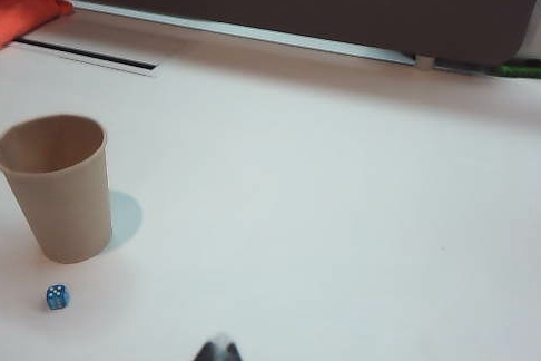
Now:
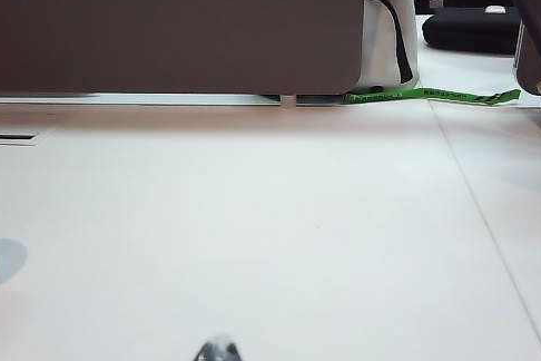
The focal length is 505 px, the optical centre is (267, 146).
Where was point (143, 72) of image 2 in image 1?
[269, 9]
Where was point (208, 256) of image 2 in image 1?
[320, 262]
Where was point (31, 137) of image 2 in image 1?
[153, 67]
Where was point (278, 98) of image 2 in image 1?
[414, 57]
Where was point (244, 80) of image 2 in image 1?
[379, 34]
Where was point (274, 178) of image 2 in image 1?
[399, 170]
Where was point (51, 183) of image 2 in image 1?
[168, 130]
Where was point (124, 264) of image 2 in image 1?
[233, 252]
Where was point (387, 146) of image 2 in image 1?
[538, 148]
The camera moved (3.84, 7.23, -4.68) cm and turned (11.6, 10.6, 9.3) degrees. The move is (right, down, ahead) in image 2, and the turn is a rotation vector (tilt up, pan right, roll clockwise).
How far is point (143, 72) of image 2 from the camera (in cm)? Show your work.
In image 1: (269, 9)
Lens distortion: small
With the camera's turn undone = (269, 9) rotated by (-11.6, -10.6, -9.3) degrees = (162, 122)
Disparity in y = 122 - 72 = 50 px
Pixels from centre = 122 - 146 = -24 px
Depth = (focal length × move down - pixels from centre × move ahead) / disparity = (505 × 7.23 - (-24) × (-4.68)) / 50 = (3651.15 - 112.32) / 50 = 3538.83 / 50 = 70.8 cm
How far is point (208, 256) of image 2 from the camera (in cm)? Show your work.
In image 1: (320, 262)
Lens distortion: small
With the camera's turn undone = (320, 262) rotated by (-11.6, -10.6, -9.3) degrees = (255, 372)
Disparity in y = 372 - 256 = 116 px
Pixels from centre = 372 - 146 = 226 px
Depth = (focal length × move down - pixels from centre × move ahead) / disparity = (505 × 7.23 - 226 × (-4.68)) / 116 = (3651.15 - (-1057.68)) / 116 = 4708.83 / 116 = 40.6 cm
